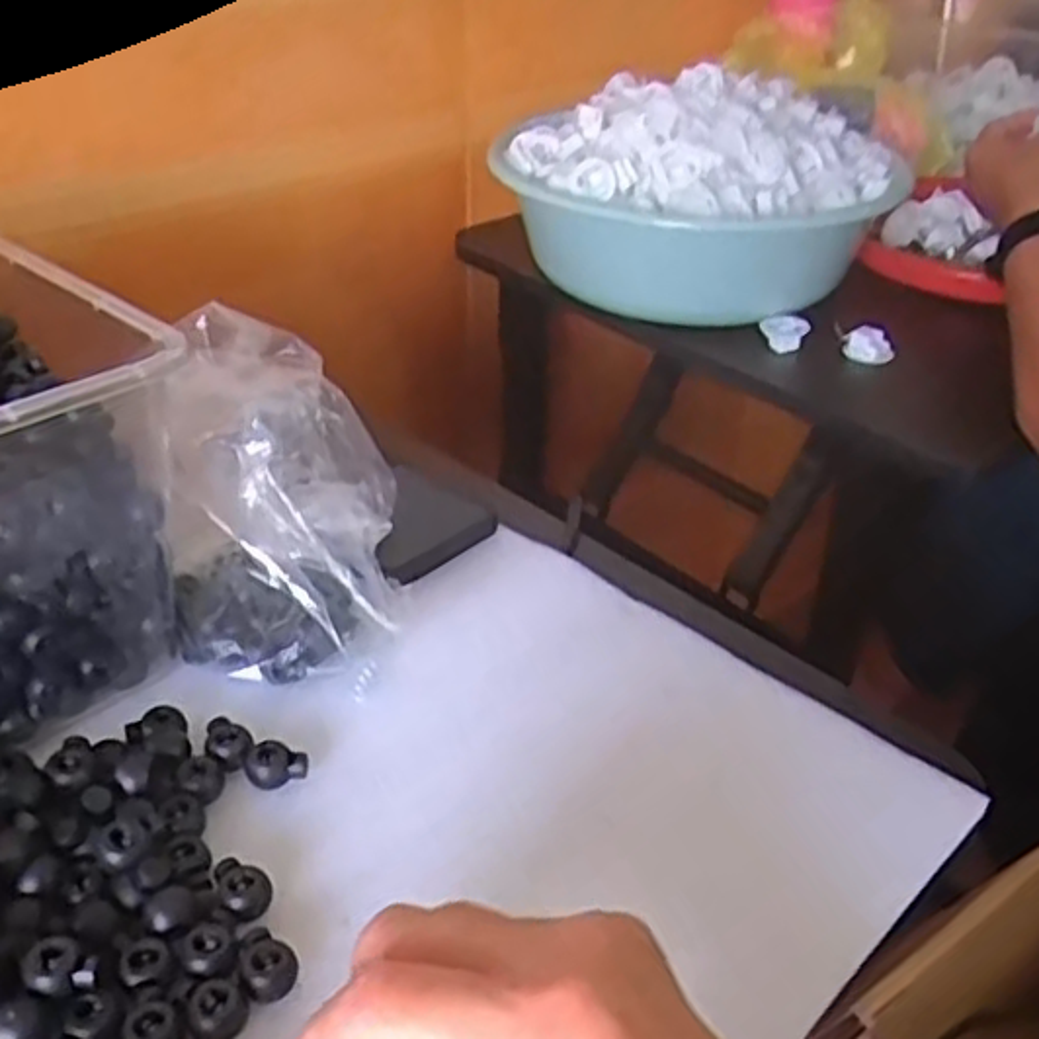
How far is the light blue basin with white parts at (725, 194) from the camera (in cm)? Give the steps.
Opposite edges: (490, 173), (912, 173)
Physical size ≈ 30.2 cm
Size in pixels = 912 − 490 = 422 px
Focal length ≈ 1100 px
Depth = focal length × physical size / size in pixels = 1100 × 30.2 / 422 = 78.7 cm
